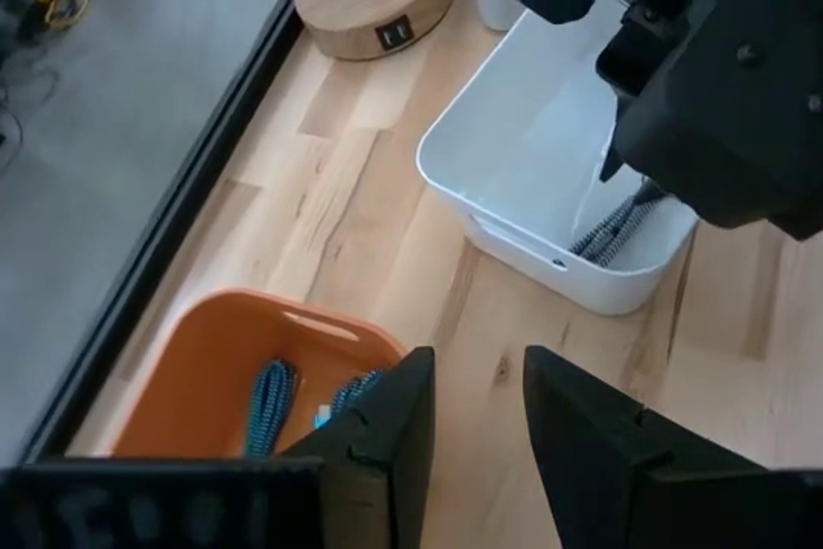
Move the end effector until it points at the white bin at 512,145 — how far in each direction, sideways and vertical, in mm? right by 43 mm / up by 27 mm
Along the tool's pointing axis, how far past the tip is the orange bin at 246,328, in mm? roughly 164 mm
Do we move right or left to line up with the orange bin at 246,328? left
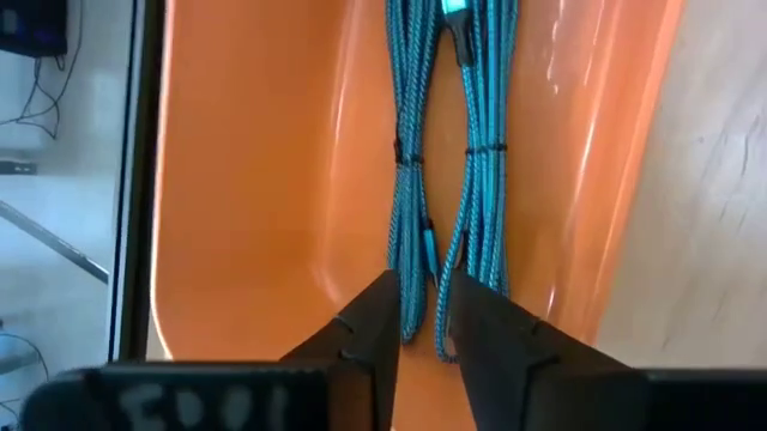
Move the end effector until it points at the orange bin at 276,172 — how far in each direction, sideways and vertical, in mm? left by 60 mm / up by 16 mm
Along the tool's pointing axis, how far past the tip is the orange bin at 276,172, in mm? roughly 72 mm
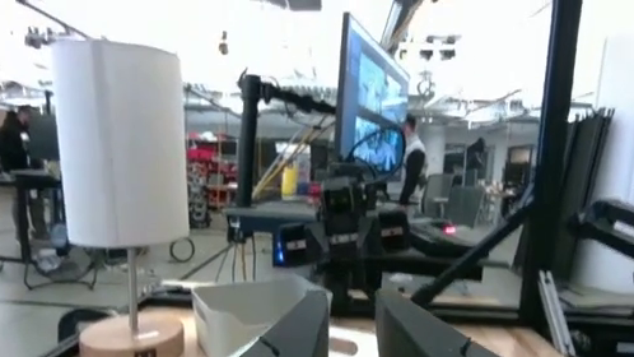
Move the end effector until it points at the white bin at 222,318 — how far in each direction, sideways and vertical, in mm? left by 124 mm / down by 212 mm
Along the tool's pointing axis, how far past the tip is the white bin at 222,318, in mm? roughly 339 mm
